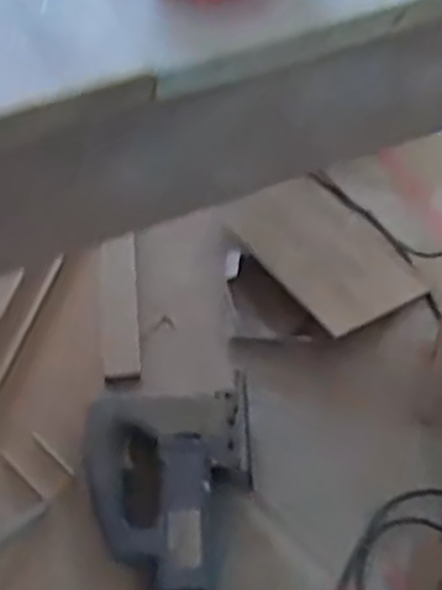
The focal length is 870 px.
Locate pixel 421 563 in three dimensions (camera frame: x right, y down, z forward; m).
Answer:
(0.208, 0.276, 0.953)

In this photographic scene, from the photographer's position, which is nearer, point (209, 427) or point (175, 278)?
point (209, 427)

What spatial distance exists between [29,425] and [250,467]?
278mm

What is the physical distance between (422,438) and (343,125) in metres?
0.637

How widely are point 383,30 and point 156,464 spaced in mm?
709

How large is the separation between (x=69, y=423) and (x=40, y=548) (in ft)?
0.489

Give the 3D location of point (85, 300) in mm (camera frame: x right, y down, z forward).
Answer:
(-181, 6, 1173)

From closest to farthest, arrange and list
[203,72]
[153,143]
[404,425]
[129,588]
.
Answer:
[203,72] → [153,143] → [129,588] → [404,425]

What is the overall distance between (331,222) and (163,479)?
0.450 m

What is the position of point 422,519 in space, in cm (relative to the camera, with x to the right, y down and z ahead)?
(23.6, 25.9, 106.9)

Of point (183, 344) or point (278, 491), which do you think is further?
point (183, 344)

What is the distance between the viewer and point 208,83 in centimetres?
41.0

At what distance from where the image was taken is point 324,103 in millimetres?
529

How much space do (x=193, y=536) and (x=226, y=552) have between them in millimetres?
56

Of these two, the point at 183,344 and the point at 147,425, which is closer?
the point at 147,425

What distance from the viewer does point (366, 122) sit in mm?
575

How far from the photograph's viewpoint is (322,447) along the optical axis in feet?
3.567

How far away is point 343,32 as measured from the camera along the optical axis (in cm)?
42.6

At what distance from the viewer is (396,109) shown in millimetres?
581

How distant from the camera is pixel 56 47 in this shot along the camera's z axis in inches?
16.07

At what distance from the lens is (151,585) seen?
99.5 cm

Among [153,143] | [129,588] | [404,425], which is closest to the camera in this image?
[153,143]

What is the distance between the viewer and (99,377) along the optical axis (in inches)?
44.98
